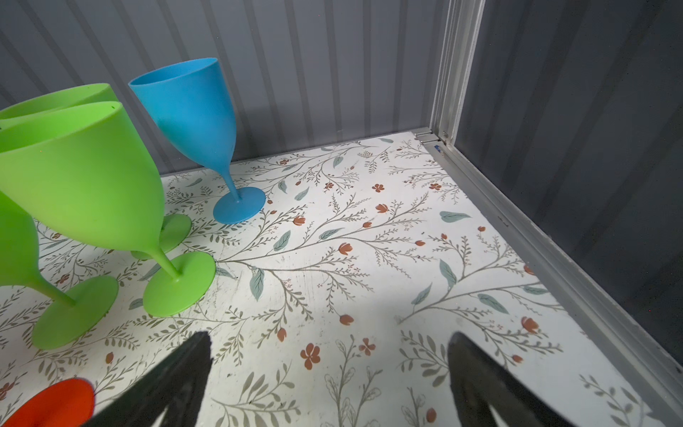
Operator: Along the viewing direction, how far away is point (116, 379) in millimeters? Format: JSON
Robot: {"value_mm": 199}
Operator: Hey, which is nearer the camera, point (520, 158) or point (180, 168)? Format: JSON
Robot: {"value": "point (520, 158)"}
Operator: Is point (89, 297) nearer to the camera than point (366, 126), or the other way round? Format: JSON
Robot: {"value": "point (89, 297)"}
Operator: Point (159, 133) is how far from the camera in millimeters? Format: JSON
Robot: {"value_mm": 433}
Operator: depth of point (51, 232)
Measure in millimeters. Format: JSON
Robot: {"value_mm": 355}
